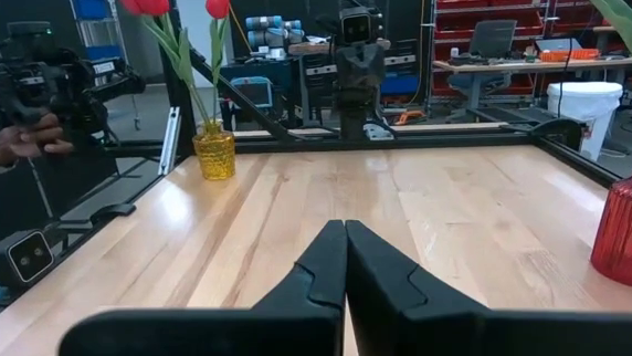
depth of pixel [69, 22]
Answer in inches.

102.1 inches

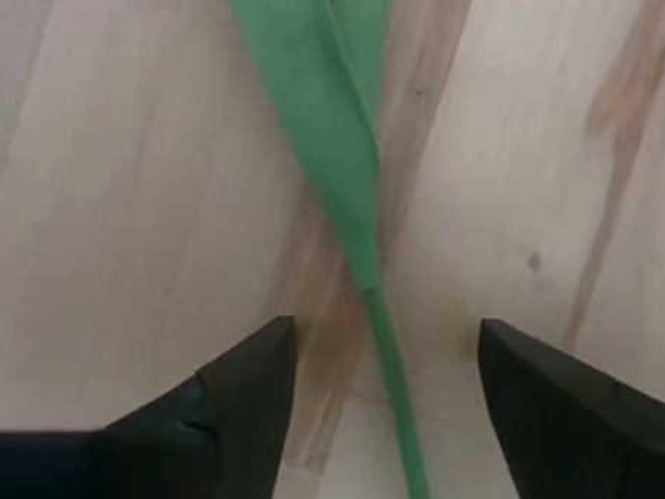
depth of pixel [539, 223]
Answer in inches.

4.3 inches

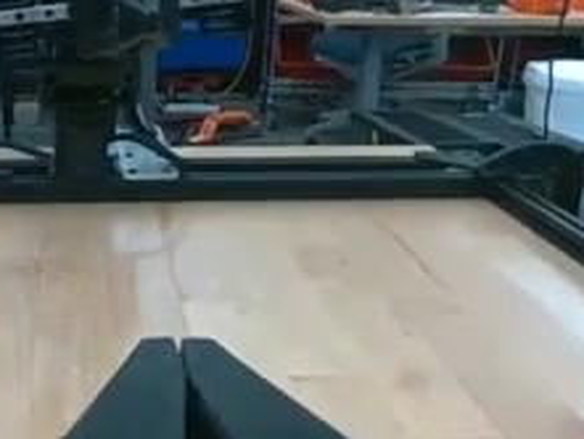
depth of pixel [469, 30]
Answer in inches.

130.7 inches

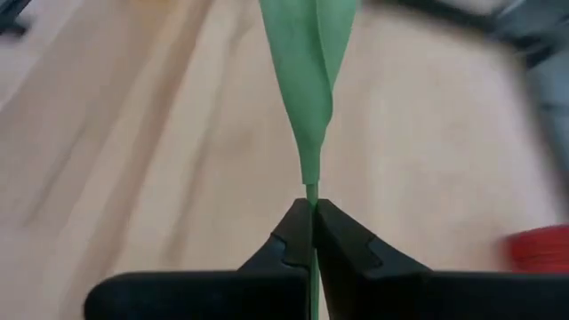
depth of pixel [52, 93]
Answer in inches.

10.7 inches

